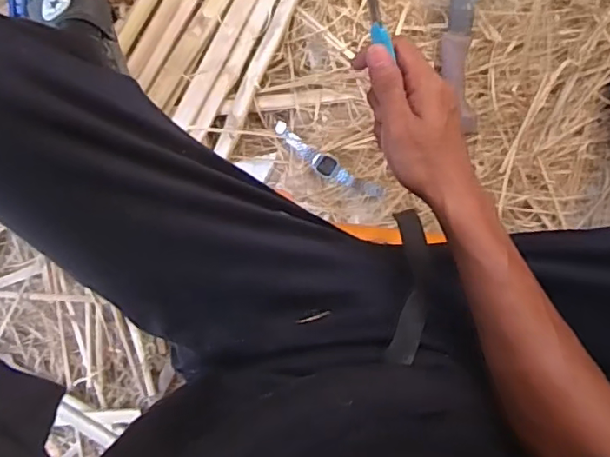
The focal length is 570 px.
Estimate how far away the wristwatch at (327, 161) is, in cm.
80.9
